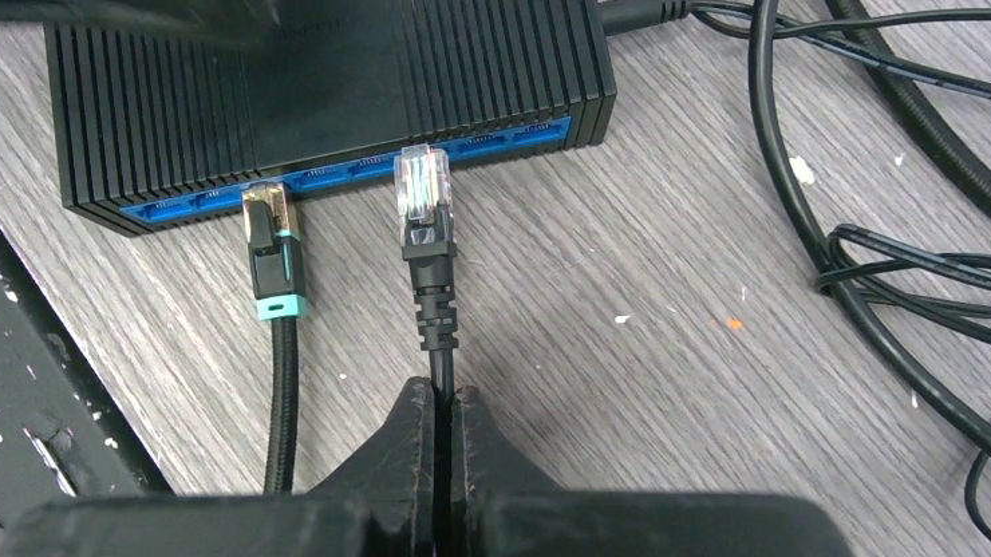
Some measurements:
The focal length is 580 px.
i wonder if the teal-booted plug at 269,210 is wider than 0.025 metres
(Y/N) N
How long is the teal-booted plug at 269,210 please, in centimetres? approx. 3.4 centimetres
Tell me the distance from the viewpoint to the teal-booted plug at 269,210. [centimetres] approx. 14.8 centimetres
